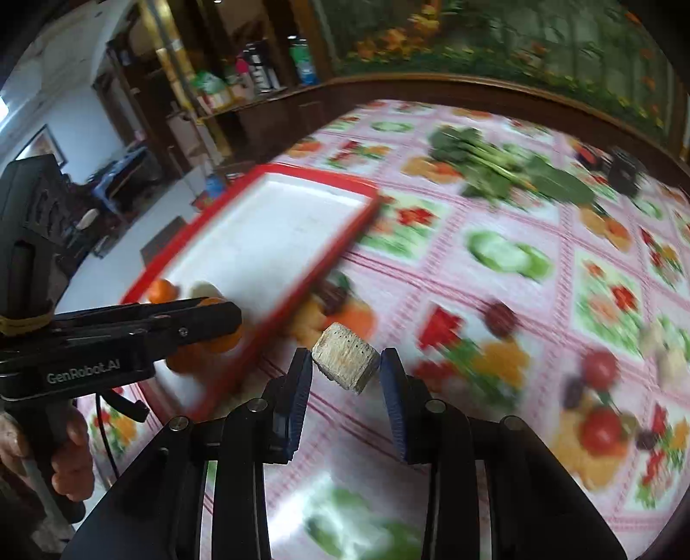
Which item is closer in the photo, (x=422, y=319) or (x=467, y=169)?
(x=422, y=319)

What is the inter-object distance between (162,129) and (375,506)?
389.0 centimetres

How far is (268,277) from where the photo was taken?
0.818 ft

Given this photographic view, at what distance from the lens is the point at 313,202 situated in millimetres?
307

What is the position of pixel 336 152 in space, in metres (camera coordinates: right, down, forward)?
(-0.010, -0.218, 0.388)

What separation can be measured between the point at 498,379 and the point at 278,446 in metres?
0.15

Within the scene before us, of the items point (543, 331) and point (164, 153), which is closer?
point (543, 331)

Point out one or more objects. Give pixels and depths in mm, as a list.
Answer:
- tray (276, 233): 286 mm
- beige sugarcane chunk (346, 363): 106 mm

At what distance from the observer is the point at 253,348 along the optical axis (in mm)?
184

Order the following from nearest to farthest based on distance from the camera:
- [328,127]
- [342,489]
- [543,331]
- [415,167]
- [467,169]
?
[342,489] → [543,331] → [467,169] → [415,167] → [328,127]

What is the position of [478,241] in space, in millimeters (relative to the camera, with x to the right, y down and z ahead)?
(126, -42, 220)

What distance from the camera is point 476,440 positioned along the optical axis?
6.3cm

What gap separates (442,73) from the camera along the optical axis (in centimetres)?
79.8

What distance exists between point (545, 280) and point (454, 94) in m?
1.08

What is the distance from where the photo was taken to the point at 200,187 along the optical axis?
2321mm

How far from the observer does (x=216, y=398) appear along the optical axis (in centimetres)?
17.1

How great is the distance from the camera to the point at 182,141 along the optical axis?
3.12 meters

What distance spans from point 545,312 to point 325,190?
27.0 cm
